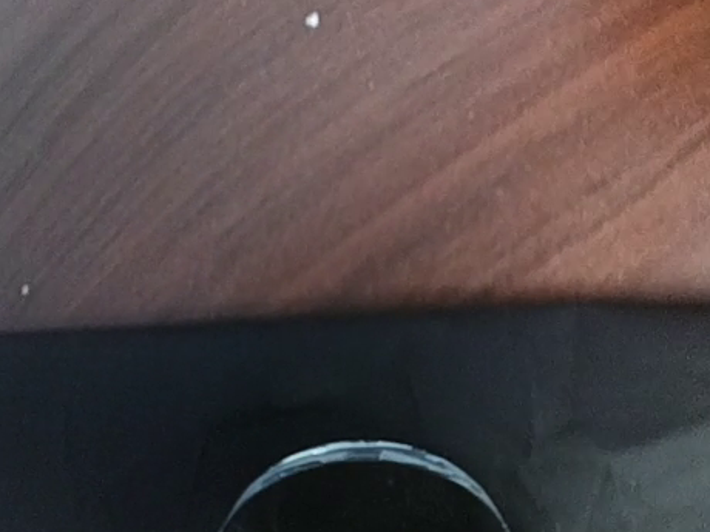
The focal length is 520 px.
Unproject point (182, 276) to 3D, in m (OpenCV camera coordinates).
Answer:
(-0.043, 0.002, 0.124)

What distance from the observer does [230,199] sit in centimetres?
12.5

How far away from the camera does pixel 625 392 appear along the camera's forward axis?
0.313ft

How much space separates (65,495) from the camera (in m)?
0.115

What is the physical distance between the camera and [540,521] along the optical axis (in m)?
0.095

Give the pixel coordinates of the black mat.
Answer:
(39,447)

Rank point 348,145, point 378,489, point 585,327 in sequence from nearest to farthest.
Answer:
point 378,489 < point 585,327 < point 348,145

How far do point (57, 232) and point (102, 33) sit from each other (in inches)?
2.56

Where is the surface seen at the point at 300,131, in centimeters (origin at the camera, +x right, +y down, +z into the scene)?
(-1.3, -3.3, 12.4)

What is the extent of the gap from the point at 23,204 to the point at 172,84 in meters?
0.059

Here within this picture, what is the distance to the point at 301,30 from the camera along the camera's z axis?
129 mm

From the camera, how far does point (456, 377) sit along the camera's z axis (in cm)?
10.3

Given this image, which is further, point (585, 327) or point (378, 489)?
point (585, 327)

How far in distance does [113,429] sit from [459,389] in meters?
0.083

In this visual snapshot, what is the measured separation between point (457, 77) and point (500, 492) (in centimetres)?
9.6

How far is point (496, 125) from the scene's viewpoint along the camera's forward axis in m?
0.117

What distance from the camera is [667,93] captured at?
0.365 feet

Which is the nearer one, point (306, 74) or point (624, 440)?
point (624, 440)
